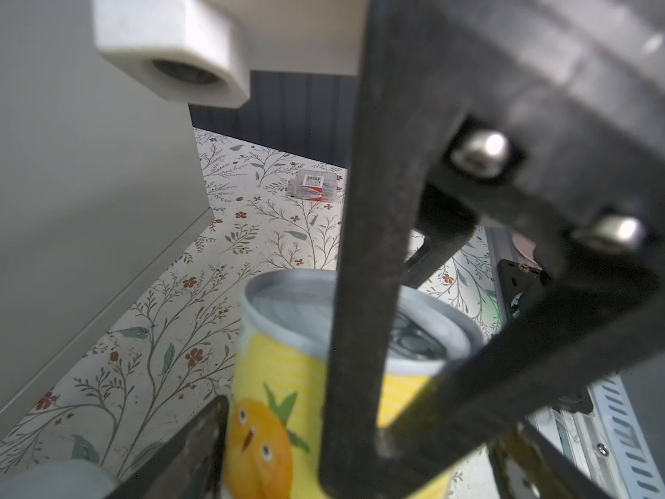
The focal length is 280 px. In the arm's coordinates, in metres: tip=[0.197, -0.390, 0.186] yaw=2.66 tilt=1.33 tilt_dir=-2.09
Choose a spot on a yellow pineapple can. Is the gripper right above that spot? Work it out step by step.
Yellow pineapple can: pixel (273, 442)
Where the gripper would land: below the image
Error right in the image ~ -0.022 m
Error up in the image ~ -0.017 m, ignoring height (the point only appears above the landing spot because of the viewpoint)
Image right, in the arm's axes = (cos(yaw), sin(yaw)) = (cos(2.66), sin(2.66)) = (-0.886, 0.463)
Image up, in the arm's axes = (-sin(yaw), cos(yaw)) = (-0.463, -0.886)
Move = error right * image right + error up * image up = -0.022 * (-0.886, 0.463) + (-0.017) * (-0.463, -0.886) = (0.027, 0.005) m
Goal = tip + move = (0.197, -0.390) + (0.027, 0.005) = (0.224, -0.385) m
Distance to move = sqrt(0.027**2 + 0.005**2) = 0.027 m
Lined up (within 0.02 m)? 0.027 >= 0.02, so no
